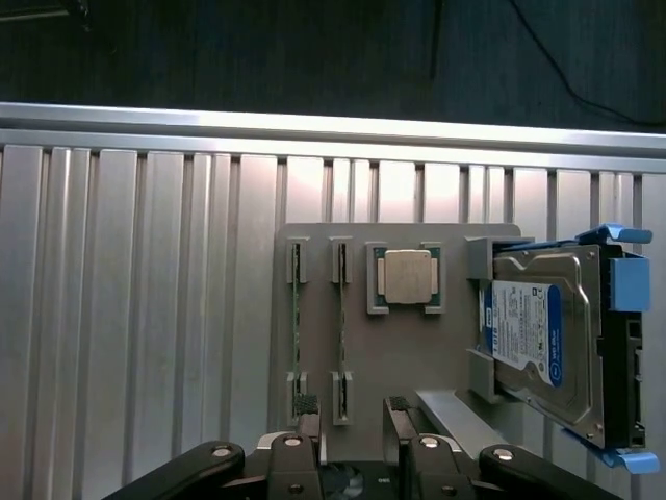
- How much farther off is the small square silver processor chip seen at (407, 275) than the blue-white label seen at (541, 343) (centimeters)? Digits only.
= 8.4
- Distance from the small square silver processor chip seen at (407, 275) to pixel (71, 70) (centimeters)? Digits only.
= 130.2
- The ram seen at (341, 324) is how far from the camera (centimeters)? Digits only.
= 33.5
- Camera-to-pixel (61, 179) range (centimeters)? Digits only.
= 34.4
- Depth of the flat grey plastic holder tray seen at (311, 245) from the viewer (centimeters)? Digits only.
= 34.5
- Estimate the distance between the camera and pixel (114, 63). I need it in centimeters. Digits only.
= 118.9
- distance from camera to pixel (71, 70) (centimeters)? Digits only.
= 117.8
